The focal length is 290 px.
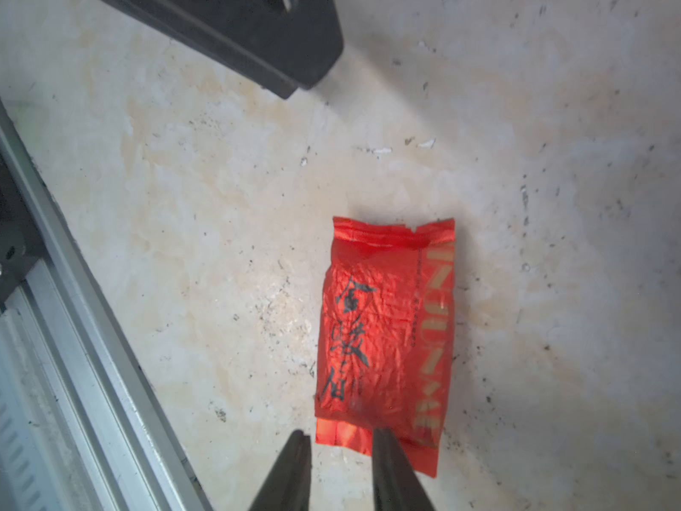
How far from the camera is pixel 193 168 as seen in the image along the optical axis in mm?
182

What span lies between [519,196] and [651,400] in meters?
0.09

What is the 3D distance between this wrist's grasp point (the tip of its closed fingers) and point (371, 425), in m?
0.02

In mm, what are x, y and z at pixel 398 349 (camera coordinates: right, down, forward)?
(23, 35, 110)

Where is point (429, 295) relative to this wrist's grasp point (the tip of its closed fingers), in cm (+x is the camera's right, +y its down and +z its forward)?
(3.3, -4.1, 1.8)

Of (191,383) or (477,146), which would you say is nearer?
(477,146)

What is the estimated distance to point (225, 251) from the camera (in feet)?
0.55

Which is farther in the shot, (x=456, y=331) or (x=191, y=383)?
(x=191, y=383)

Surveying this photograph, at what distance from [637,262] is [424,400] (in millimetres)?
99

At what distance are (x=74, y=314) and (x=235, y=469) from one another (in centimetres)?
15.4

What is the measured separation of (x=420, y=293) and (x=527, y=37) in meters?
0.12

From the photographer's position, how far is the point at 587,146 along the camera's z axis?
0.396 ft

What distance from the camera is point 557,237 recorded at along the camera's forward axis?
120 millimetres

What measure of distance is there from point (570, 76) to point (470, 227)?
2.80 inches

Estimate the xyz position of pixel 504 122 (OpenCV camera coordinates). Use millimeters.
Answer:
(74, -55, 131)

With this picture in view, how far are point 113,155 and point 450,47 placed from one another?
0.22 meters

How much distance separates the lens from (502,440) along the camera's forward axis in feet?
0.39

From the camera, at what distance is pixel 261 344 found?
0.513ft

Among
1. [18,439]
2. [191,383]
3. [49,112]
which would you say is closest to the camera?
[191,383]

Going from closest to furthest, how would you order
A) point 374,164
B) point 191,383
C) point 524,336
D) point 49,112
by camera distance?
point 524,336, point 374,164, point 191,383, point 49,112

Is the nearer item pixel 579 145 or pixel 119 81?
pixel 579 145

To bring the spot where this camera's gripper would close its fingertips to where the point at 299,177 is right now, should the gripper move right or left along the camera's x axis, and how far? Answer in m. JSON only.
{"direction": "left", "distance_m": 0.024}

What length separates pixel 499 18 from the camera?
0.14m

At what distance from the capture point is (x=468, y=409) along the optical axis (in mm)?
123

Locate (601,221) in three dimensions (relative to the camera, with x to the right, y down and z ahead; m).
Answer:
(0.106, -0.013, 0.117)

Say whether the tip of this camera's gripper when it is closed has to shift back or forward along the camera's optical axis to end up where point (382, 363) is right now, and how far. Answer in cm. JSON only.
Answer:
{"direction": "forward", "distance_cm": 1.9}

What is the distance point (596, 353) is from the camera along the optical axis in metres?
0.11
